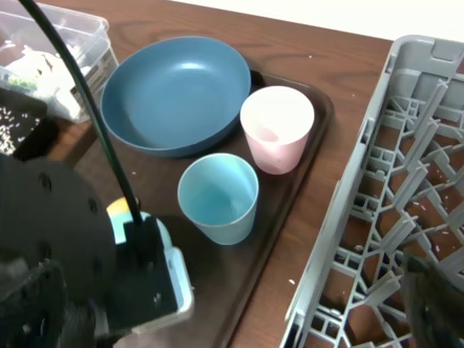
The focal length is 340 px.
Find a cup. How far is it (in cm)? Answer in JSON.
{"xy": [277, 108], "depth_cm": 38.0}
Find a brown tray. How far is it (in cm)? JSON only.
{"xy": [224, 266], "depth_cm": 36.1}
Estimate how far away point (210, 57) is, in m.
0.50
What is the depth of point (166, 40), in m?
0.50
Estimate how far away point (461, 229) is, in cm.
34.4
